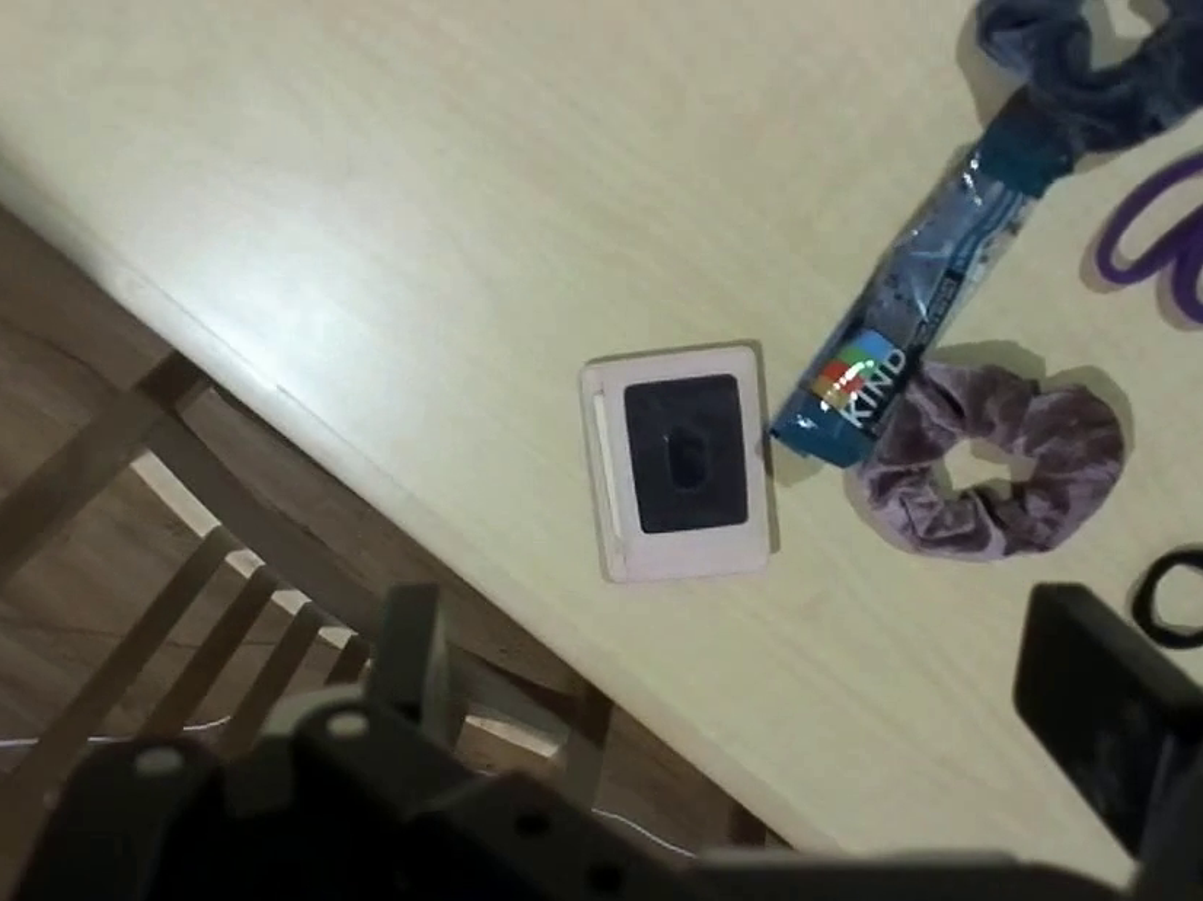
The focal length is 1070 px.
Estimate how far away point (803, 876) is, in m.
0.095
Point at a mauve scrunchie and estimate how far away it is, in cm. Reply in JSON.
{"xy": [982, 402], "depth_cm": 46.3}
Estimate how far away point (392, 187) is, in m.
0.469
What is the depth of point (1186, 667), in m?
0.531
